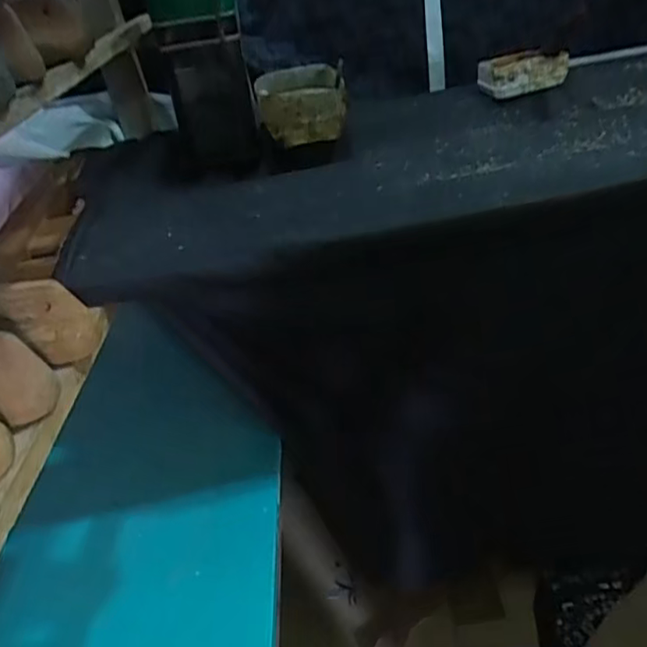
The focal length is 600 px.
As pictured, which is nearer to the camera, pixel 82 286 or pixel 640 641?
pixel 82 286

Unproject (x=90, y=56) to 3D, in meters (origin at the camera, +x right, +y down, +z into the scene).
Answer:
(-0.271, -0.310, 0.694)

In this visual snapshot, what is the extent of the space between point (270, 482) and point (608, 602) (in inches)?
30.14

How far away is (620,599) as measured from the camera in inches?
42.48

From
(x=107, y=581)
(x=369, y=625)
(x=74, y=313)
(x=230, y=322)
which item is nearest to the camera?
(x=74, y=313)

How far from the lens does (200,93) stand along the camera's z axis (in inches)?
31.38

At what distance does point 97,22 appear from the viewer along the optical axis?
0.968m

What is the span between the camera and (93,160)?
3.067ft

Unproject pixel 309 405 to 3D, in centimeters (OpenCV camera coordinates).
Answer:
(-1.9, 10.7, 77.4)

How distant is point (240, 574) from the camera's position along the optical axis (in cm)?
60.7

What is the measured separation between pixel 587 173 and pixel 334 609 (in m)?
0.944

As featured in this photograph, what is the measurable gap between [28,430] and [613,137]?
0.670 m

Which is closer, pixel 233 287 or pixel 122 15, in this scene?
pixel 233 287

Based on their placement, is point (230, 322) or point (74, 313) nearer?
point (74, 313)

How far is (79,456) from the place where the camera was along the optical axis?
2.548 feet

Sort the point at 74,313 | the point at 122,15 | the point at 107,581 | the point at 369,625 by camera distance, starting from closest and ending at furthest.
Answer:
the point at 74,313
the point at 107,581
the point at 122,15
the point at 369,625

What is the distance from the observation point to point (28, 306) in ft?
1.641

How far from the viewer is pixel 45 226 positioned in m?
0.734

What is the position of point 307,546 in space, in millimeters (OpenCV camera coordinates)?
(-33, 457, 1222)

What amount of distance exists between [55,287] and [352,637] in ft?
3.131

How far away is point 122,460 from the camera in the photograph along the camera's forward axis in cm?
79.1

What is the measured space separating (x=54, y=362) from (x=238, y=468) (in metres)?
0.357

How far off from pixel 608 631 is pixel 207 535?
82.8 centimetres
